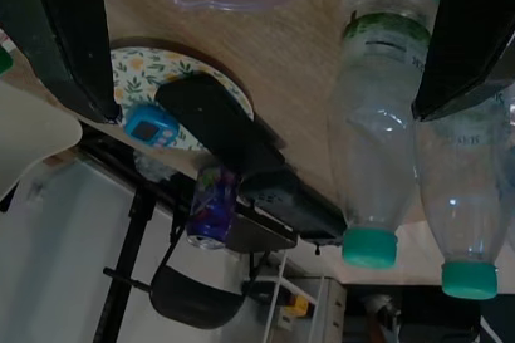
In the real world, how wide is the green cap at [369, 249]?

2.9cm

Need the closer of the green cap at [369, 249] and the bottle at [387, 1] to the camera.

the green cap

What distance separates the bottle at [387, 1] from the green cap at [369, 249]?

16.5cm

